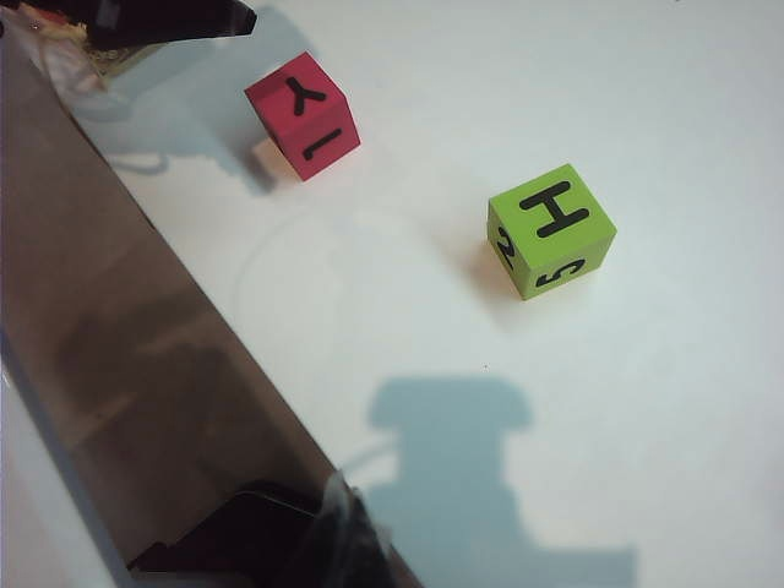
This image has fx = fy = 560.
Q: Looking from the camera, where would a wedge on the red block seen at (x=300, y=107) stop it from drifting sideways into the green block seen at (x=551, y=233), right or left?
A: right
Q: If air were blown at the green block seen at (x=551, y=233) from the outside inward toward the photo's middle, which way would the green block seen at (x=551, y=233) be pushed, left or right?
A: left
